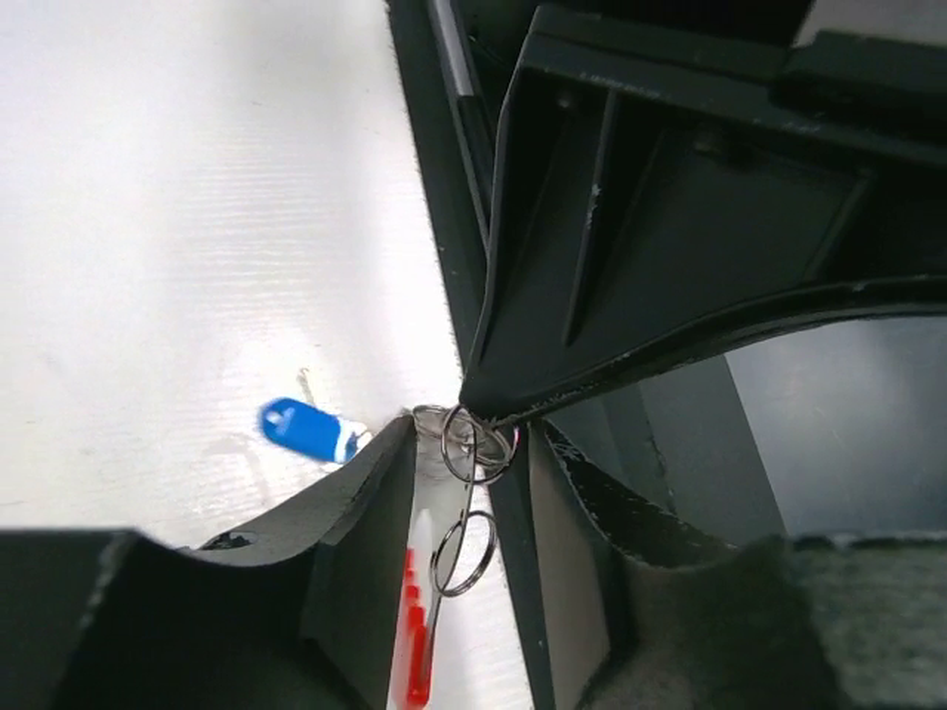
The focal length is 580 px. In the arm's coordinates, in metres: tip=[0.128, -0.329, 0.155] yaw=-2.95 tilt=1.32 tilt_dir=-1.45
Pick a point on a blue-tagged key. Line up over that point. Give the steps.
Blue-tagged key: at (293, 425)
Spot straight below the gripper: (470, 430)
Gap right in the image: about -0.050 m
Gap up in the image: about 0.039 m
Image right, in the arm's axes = (cos(yaw), sin(yaw)) = (cos(-2.95), sin(-2.95)) = (-0.982, -0.190)
Image up, in the arm's axes = (-sin(yaw), cos(yaw)) = (0.190, -0.982)
Move = gap right * image right + gap up * image up = -0.050 * (-0.982, -0.190) + 0.039 * (0.190, -0.982) = (0.057, -0.029) m
Target = tip + move = (0.128, -0.329) + (0.057, -0.029) = (0.185, -0.358) m
Distance to move = sqrt(0.057^2 + (-0.029)^2) = 0.064 m
Lined up to begin with (within 0.02 m)? 0.064 >= 0.02, so no
